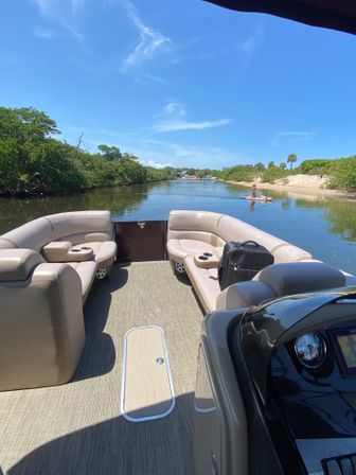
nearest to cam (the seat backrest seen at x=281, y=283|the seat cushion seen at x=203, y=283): seat backrest
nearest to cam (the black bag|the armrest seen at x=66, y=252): black bag
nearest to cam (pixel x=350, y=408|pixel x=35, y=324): pixel x=350, y=408
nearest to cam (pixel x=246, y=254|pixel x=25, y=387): pixel x=25, y=387
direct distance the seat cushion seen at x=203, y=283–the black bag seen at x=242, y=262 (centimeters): 40
